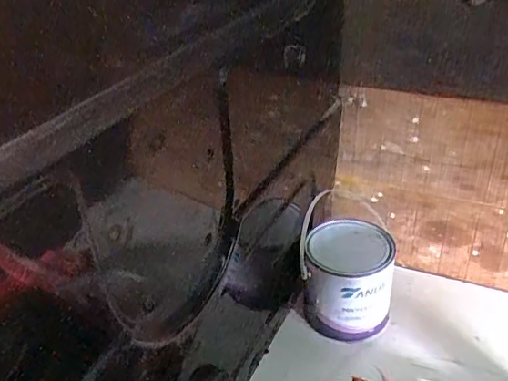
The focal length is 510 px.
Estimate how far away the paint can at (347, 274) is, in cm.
87.3
